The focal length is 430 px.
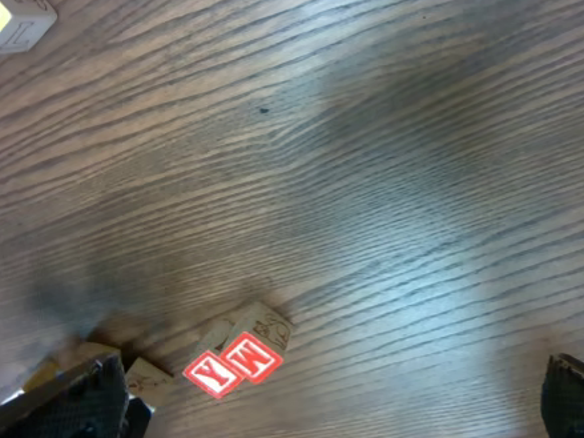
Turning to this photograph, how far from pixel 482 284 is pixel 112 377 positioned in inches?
8.14

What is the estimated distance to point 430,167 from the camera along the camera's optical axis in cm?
21.7

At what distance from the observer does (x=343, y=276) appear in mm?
257

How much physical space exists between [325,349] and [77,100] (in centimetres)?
20.9

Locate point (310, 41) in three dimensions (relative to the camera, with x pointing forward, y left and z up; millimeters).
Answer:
(204, -9, 84)

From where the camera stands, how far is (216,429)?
345 mm

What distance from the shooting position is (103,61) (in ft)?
0.763

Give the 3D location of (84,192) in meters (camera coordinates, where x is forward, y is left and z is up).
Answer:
(0.272, 0.124, 0.016)

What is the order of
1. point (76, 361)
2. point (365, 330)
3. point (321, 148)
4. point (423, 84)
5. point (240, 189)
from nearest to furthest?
1. point (423, 84)
2. point (321, 148)
3. point (240, 189)
4. point (365, 330)
5. point (76, 361)

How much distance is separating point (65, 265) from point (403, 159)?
0.233m

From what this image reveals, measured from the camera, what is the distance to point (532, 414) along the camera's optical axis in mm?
272

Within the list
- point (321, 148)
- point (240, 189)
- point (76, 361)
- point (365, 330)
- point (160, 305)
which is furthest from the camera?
point (76, 361)

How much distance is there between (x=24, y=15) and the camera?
0.207 m

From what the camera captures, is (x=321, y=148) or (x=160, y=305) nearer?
(x=321, y=148)

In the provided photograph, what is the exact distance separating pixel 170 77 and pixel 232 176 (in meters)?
0.059

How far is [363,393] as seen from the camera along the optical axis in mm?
295

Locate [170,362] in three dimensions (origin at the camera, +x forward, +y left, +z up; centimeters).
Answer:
(32.3, 8.7, -10.5)

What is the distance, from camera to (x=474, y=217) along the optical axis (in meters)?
0.223

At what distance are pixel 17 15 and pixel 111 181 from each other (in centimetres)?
9.4

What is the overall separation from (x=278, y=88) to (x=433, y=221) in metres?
0.107

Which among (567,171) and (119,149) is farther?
(119,149)

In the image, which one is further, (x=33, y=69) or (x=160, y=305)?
(x=160, y=305)

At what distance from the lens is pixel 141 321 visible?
0.310 m
